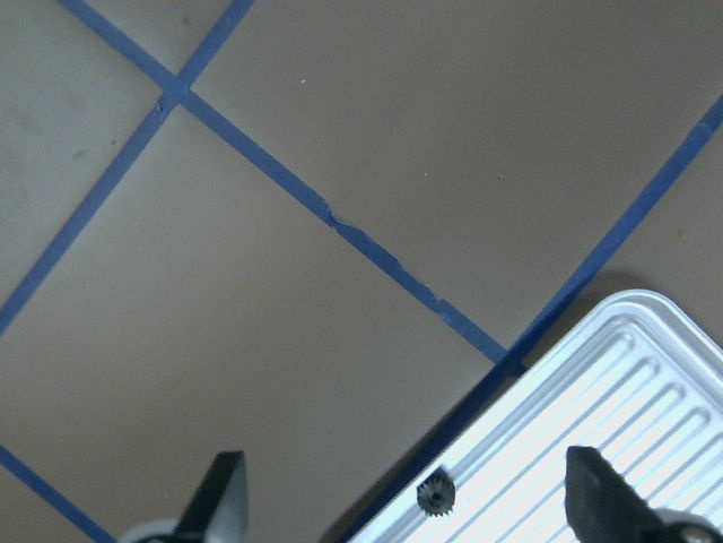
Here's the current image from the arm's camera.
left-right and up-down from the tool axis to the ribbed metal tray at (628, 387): Right 5.3 inches, down 0.8 inches
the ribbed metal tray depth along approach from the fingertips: 5.1 inches
